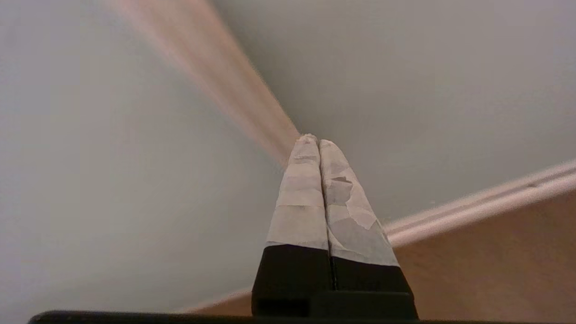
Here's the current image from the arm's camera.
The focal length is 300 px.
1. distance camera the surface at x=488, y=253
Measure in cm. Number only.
75.6
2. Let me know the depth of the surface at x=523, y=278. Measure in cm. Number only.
71.4
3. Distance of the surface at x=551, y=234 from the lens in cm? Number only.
73.0
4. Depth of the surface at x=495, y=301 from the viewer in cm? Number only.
71.3
